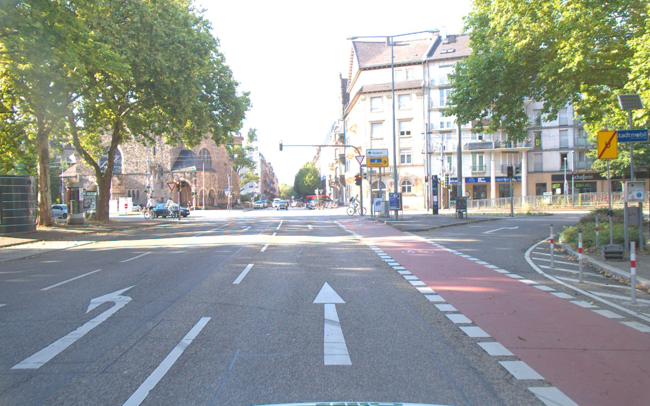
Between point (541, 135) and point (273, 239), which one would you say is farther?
point (541, 135)

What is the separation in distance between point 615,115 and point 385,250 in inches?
920

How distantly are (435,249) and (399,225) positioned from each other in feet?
33.3

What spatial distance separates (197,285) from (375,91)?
67492 millimetres

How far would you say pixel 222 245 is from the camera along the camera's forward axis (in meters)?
17.8

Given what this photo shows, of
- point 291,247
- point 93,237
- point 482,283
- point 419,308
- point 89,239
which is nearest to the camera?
point 419,308

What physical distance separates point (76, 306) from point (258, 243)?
1057 centimetres

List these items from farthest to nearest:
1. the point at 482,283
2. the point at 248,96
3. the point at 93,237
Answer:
the point at 248,96 > the point at 93,237 > the point at 482,283

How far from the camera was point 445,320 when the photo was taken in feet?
22.4

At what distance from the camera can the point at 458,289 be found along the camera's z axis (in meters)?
9.03

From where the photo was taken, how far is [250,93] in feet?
144

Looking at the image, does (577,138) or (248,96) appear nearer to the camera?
(248,96)

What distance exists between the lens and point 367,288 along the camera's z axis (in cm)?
916

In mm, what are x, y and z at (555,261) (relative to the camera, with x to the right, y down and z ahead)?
(5154, 1345, 12531)

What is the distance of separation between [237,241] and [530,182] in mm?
60283

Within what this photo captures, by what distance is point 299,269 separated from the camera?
11531 millimetres

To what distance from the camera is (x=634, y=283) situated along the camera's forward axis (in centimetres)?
985

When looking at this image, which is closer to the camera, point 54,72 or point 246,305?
point 246,305

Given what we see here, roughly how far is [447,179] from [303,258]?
4904 centimetres

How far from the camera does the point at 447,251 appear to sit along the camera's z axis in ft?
49.5

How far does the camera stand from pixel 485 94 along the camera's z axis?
2825cm

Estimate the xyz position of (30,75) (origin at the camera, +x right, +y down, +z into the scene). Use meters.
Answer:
(-14.02, -5.54, 25.60)

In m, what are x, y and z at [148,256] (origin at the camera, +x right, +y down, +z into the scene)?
(-5.06, 1.51, 15.17)
